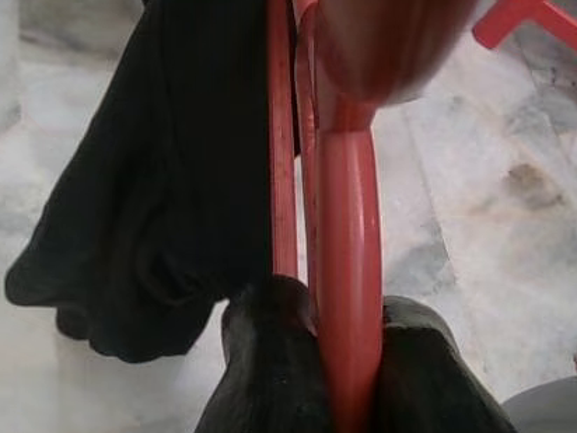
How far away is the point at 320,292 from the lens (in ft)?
0.237

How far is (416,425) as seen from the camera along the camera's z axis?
59 millimetres

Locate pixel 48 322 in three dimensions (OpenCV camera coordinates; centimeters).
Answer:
(-31.1, 13.8, 71.8)

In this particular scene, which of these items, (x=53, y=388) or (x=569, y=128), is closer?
(x=53, y=388)

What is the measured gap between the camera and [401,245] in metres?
0.910

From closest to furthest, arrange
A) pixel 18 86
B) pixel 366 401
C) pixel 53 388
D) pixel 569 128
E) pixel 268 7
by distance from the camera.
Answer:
pixel 366 401
pixel 268 7
pixel 53 388
pixel 18 86
pixel 569 128

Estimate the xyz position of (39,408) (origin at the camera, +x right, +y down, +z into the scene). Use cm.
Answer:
(-30.4, 23.5, 67.1)

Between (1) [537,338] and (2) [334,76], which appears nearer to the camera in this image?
(2) [334,76]

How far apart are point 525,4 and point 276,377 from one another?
118.2cm

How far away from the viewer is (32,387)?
0.679 metres

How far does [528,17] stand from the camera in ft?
3.583

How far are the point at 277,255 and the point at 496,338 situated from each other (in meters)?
0.842

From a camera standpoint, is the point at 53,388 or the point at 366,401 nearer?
the point at 366,401

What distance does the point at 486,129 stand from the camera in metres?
1.066

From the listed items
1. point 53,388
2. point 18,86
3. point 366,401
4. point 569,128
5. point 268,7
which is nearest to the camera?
point 366,401

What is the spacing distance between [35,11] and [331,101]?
39.54 inches

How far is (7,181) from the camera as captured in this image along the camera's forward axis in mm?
795

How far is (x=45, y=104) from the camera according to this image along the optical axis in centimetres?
86.3

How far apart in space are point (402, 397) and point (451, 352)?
0.034 ft

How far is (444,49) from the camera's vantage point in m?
0.071

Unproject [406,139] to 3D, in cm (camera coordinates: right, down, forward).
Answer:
(20.9, -13.4, 100.9)

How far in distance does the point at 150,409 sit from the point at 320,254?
0.699 metres
